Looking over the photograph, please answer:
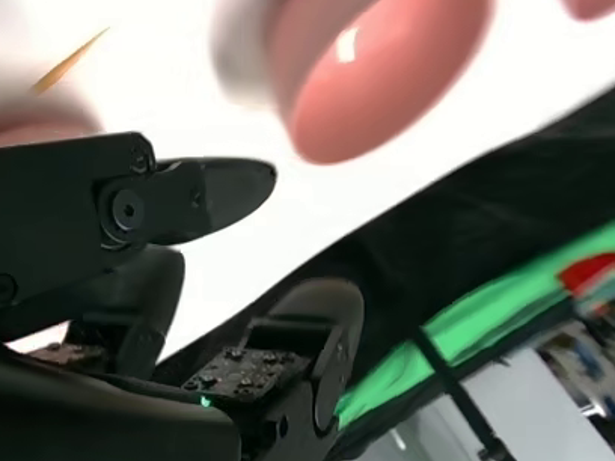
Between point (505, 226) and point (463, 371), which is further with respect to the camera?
point (463, 371)

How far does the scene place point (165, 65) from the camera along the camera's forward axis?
0.918 ft

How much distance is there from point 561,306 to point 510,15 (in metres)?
0.866

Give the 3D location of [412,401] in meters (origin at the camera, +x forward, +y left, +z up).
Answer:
(1.277, -0.224, -0.369)

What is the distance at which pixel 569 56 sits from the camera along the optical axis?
0.561m

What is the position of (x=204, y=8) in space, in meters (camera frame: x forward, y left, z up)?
(0.269, 0.046, 0.098)

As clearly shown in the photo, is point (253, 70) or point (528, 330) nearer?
point (253, 70)

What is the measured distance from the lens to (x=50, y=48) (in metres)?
0.234

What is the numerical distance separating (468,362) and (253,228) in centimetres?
85.6

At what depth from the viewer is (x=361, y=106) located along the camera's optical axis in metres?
0.355

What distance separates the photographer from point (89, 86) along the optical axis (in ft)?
0.854

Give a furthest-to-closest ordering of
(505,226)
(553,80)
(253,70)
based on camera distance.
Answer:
(505,226)
(553,80)
(253,70)

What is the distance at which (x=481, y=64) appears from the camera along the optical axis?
1.575 ft

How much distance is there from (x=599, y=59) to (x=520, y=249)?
1.043 ft

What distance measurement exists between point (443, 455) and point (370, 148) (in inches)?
61.21

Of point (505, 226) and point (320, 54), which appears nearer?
point (320, 54)

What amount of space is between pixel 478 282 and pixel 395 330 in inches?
7.74

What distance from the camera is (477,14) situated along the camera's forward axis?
0.316 m

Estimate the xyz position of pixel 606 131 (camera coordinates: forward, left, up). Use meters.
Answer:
(0.894, -0.423, 0.139)

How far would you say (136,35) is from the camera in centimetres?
25.6

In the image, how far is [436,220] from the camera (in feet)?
2.862

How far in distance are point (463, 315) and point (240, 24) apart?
73.5cm

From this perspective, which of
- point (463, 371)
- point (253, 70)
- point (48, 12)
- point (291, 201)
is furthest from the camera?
point (463, 371)
